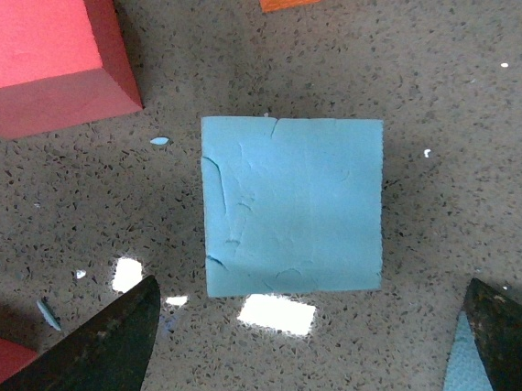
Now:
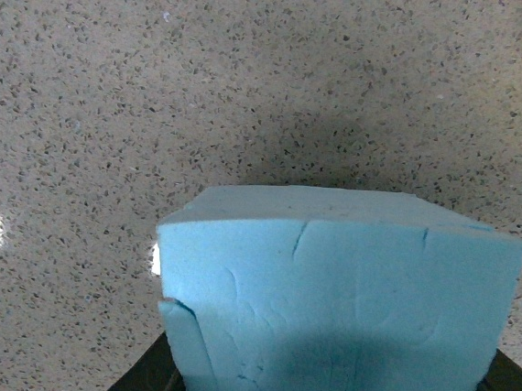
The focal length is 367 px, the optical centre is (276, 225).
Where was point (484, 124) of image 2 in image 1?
out of view
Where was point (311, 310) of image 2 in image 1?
moved
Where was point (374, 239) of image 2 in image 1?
moved
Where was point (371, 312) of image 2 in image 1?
moved
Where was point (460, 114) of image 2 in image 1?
out of view
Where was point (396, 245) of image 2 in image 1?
moved
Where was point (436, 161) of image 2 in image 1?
out of view
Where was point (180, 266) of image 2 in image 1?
moved
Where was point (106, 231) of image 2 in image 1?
[340, 342]
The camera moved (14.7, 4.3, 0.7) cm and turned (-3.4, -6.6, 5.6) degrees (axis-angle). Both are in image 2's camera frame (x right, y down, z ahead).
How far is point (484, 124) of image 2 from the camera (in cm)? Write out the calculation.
Same point in image 1: out of view, so can't triangulate
Depth by eye ≈ 18.3 cm
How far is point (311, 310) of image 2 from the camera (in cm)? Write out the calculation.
Same point in image 1: it moved, so can't triangulate
Depth by eye ≈ 6.2 cm
